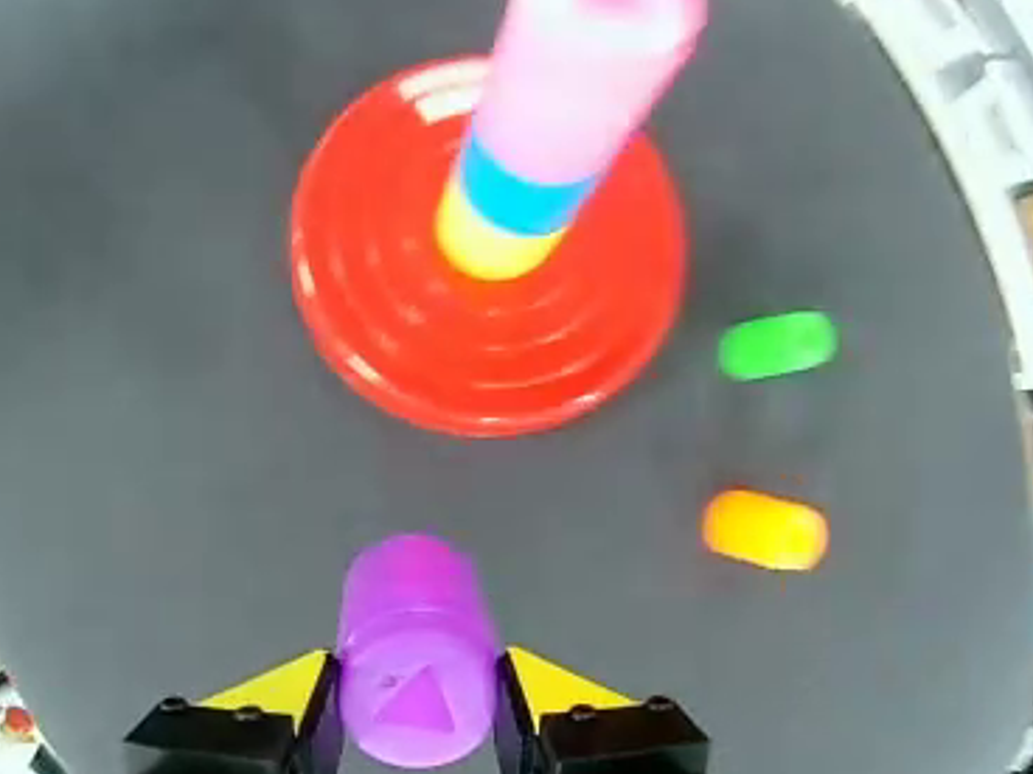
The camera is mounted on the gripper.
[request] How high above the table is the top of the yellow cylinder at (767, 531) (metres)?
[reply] 0.053 meters.
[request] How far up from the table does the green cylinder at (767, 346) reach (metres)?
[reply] 0.053 meters.
